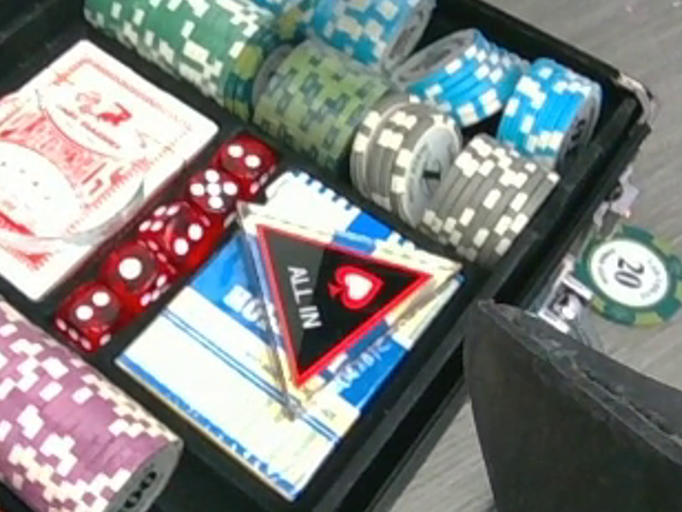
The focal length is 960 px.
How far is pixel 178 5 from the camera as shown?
0.330 meters

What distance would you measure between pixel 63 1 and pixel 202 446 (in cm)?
17.3

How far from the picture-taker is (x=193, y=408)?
0.270 m

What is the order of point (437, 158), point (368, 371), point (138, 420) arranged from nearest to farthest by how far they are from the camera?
point (138, 420) → point (368, 371) → point (437, 158)

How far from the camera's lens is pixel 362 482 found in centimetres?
25.5

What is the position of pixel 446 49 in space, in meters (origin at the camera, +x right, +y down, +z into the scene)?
(0.037, -0.075, 0.355)

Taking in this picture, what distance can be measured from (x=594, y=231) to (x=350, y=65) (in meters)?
0.097

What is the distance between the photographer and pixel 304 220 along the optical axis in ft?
1.003

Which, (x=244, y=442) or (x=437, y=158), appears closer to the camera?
(x=244, y=442)

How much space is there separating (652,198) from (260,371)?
0.172 metres

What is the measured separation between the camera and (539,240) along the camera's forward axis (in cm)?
30.8

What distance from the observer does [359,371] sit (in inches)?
11.14

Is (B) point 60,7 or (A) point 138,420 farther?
(B) point 60,7

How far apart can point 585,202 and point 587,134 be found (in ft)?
0.126

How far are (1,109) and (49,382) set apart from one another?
11.5 centimetres

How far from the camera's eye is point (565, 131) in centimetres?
32.7

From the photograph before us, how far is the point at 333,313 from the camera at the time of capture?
0.931 ft

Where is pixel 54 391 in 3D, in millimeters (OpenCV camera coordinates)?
(-76, 36, 247)

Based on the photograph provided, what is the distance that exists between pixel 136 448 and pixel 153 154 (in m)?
0.113

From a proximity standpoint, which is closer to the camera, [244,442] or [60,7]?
[244,442]

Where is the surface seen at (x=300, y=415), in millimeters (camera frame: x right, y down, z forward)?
(-13, 45, 273)

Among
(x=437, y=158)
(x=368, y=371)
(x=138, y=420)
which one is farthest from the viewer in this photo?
(x=437, y=158)

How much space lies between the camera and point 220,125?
0.331 metres
